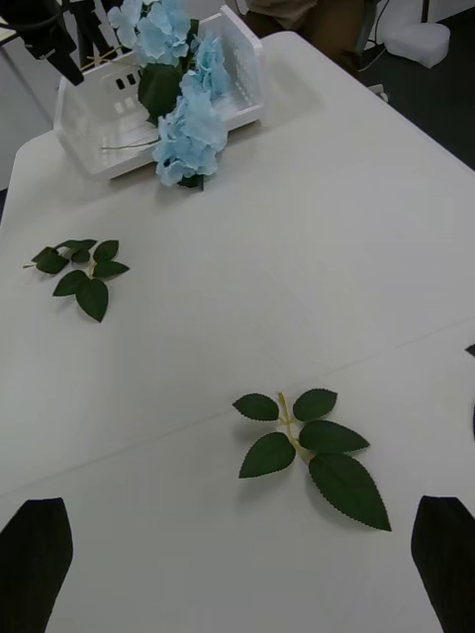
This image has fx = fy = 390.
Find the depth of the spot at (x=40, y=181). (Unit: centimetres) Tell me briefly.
Roughly 81.5cm from the viewpoint.
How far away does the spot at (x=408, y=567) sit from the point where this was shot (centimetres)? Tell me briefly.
I'd estimate 28.2cm.
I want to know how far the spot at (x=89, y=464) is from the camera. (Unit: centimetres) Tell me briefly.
I'd say 40.2cm.
